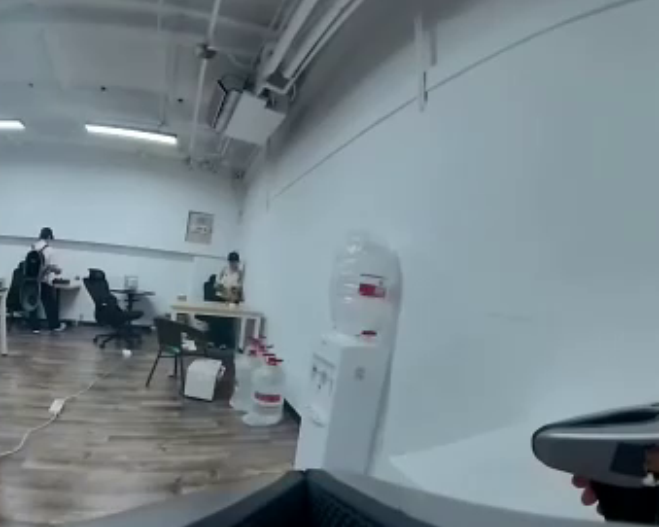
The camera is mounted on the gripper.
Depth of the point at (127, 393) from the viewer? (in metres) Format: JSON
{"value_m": 2.00}
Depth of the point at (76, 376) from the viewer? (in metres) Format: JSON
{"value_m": 2.06}
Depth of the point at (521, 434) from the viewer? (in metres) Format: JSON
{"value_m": 0.63}
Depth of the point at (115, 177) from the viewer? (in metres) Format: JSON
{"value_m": 4.26}
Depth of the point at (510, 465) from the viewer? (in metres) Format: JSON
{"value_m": 0.46}
